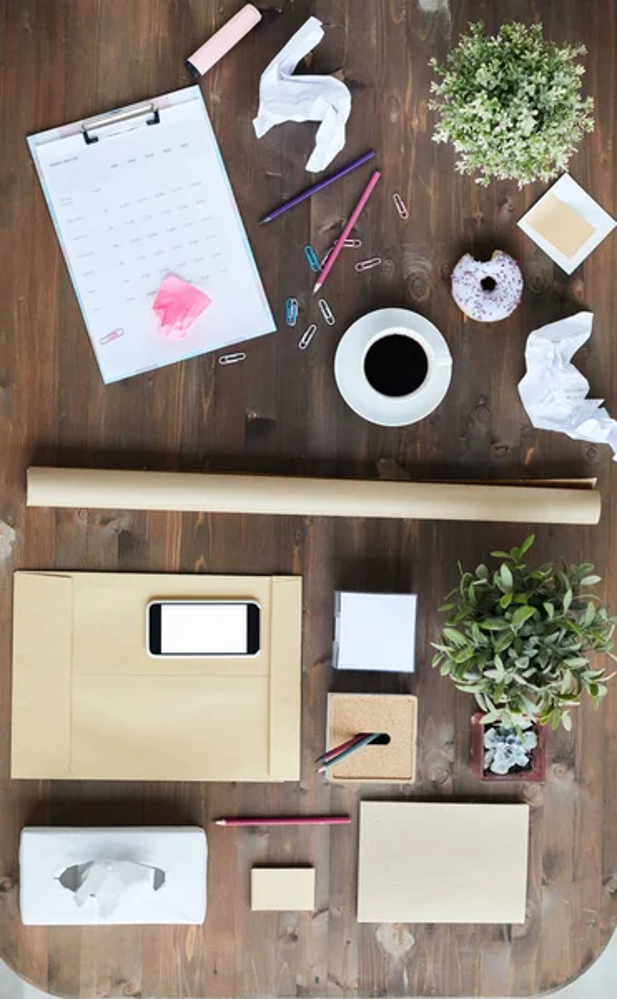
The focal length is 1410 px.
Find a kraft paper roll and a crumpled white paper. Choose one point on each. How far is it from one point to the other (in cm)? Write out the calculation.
Kraft paper roll: pixel (306, 498), depth ~ 164.8 cm
Crumpled white paper: pixel (305, 97), depth ~ 166.9 cm
Difference across the image ~ 47.4 cm
Depth difference = 166.9 - 164.8 = 2.1 cm
Straight-line distance = sqrt(difference across the image**2 + depth difference**2) = sqrt(47.4**2 + 2.1**2) = 47.4 cm
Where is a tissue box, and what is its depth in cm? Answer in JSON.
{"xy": [127, 903], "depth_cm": 164.8}
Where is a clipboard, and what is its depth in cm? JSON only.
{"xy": [148, 230], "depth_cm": 167.8}
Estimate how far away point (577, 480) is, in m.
1.70
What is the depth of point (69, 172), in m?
1.67
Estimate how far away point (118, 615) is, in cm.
166.9
